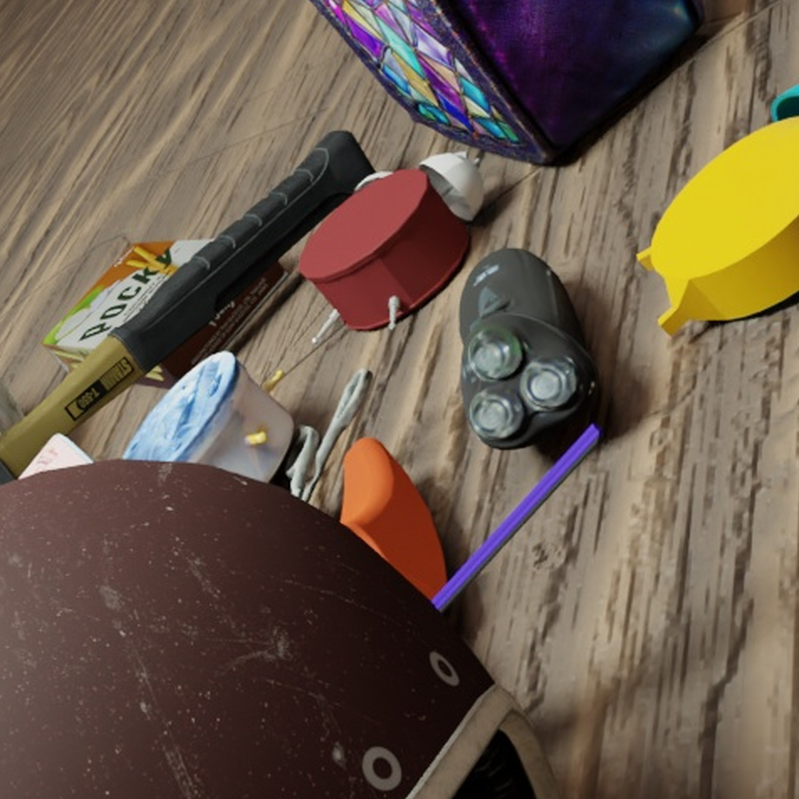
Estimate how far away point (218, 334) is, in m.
0.999
